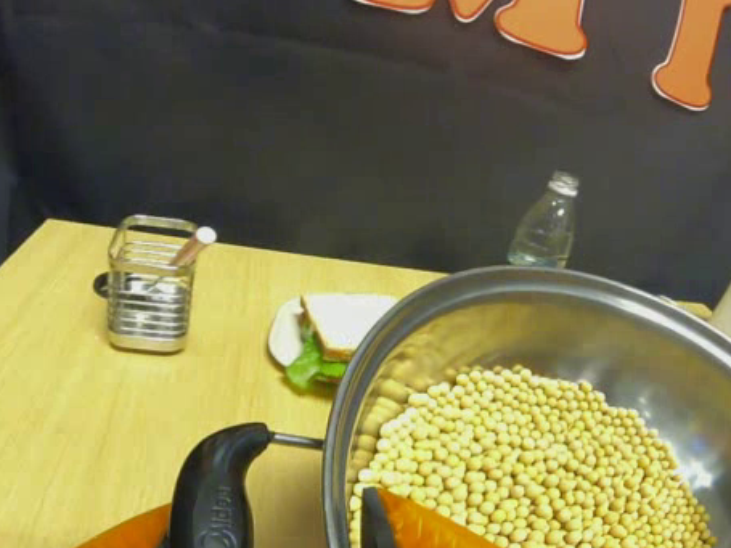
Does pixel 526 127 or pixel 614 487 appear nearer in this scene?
pixel 614 487

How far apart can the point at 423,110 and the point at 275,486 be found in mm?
555

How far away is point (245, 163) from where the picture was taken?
66.9 centimetres

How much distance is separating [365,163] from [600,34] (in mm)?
424

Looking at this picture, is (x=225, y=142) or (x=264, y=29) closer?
(x=264, y=29)

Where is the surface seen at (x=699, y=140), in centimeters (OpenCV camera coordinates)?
(60.4, -25.0, 73.9)

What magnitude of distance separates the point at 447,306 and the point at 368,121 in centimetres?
51.2

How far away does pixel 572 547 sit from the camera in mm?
164

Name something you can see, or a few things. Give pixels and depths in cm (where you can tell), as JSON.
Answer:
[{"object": "wire cutlery holder", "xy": [151, 282]}, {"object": "wooden table", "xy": [2, 450], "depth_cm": 26.6}, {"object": "plate", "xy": [286, 335], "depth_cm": 48.8}, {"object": "steel pot", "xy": [563, 296], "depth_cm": 23.7}]

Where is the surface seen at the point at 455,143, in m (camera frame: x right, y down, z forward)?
(0.130, -0.203, 0.691)

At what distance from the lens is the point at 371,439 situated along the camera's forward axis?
0.187m

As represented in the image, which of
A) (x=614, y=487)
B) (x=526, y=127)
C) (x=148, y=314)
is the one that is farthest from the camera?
(x=526, y=127)

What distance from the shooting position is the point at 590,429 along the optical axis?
22.4cm

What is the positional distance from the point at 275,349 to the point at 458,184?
1.342 ft

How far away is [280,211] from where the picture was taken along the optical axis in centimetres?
71.5

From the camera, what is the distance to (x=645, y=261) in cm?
86.0

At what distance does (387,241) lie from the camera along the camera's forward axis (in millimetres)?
763

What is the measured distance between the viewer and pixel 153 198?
68.3 centimetres
